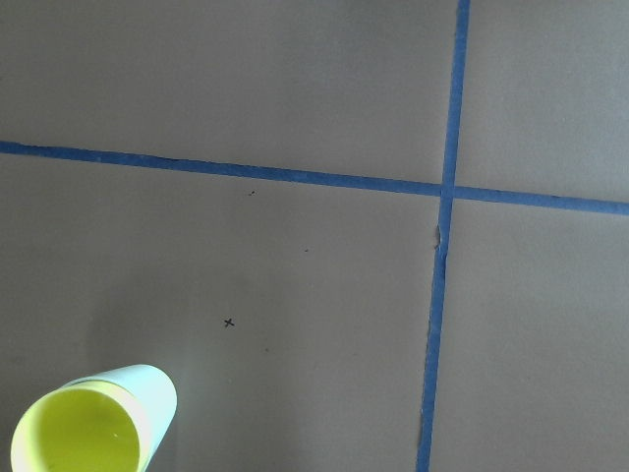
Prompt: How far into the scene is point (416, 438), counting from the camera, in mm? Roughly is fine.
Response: 358

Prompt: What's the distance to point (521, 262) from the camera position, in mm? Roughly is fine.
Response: 365

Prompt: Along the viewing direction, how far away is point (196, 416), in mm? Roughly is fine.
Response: 360

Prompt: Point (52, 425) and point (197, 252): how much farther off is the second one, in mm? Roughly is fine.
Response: 77

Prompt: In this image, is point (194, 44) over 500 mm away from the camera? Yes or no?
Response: no

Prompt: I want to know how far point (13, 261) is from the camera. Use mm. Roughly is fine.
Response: 368

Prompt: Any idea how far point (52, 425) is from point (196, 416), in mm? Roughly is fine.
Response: 104

